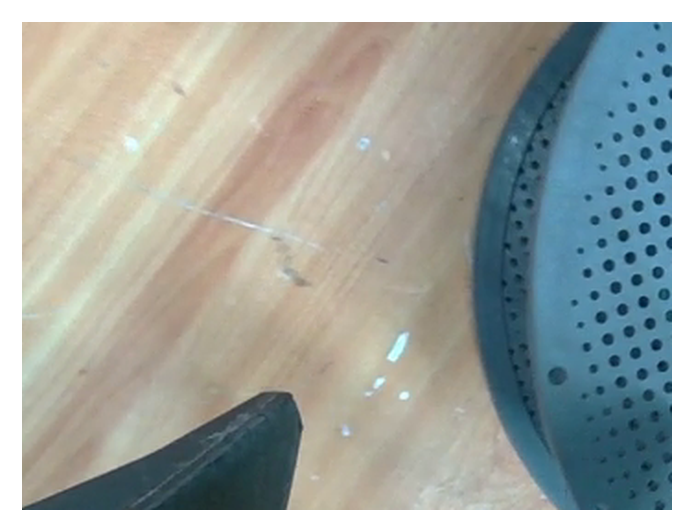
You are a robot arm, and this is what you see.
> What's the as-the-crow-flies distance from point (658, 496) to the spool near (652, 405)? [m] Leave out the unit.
0.019
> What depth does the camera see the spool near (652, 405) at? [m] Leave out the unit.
0.150
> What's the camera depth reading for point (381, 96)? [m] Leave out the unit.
0.212
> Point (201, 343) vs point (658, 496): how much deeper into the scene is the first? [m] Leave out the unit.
0.063
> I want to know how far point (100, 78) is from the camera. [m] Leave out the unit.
0.210
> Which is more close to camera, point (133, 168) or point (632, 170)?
point (632, 170)
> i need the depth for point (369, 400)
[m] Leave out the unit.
0.215
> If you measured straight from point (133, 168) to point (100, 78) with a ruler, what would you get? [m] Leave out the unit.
0.022
